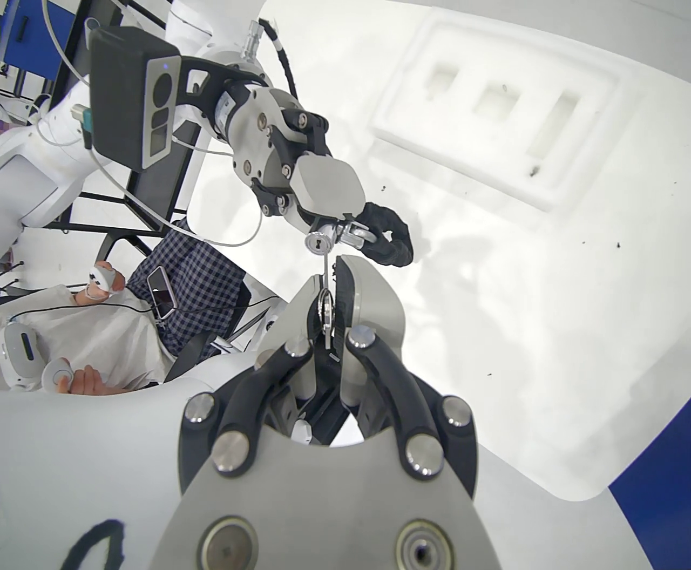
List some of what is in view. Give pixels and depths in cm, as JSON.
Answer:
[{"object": "white foam tray", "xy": [465, 146], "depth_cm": 37.6}, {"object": "keyhole", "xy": [318, 243], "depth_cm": 16.6}]

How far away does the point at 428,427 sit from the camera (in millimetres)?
60

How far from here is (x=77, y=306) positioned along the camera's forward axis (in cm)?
65.6

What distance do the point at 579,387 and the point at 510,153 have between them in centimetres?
35.3

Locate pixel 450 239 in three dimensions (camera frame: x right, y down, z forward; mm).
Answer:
(181, -56, 420)

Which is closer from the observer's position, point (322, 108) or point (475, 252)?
point (475, 252)

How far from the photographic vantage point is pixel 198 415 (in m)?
0.069

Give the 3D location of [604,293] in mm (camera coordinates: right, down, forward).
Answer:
(371, 29, 337)

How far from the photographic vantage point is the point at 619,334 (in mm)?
330

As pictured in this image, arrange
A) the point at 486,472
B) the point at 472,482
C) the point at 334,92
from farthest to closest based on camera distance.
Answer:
the point at 486,472
the point at 334,92
the point at 472,482

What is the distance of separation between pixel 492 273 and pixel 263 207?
13.99 inches

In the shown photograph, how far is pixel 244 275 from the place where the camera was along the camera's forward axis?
0.755 m

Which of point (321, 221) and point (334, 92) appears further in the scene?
point (334, 92)

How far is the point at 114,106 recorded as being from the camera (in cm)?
12.6

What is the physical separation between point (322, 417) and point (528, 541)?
1.010m

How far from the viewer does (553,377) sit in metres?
0.365

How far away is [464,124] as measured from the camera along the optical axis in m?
0.376

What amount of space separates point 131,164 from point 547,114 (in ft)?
1.564
